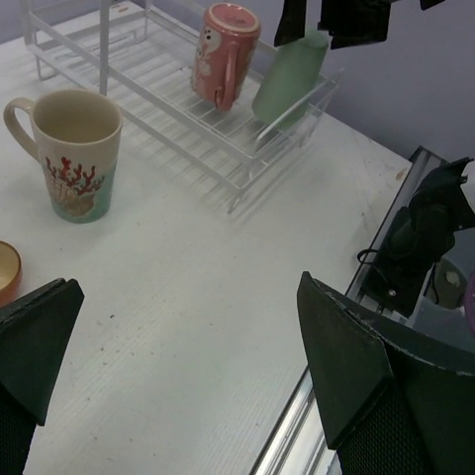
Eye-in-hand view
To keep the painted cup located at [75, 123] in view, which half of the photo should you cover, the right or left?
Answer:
right
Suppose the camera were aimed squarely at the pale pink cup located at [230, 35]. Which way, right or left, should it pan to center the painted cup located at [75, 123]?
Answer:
left
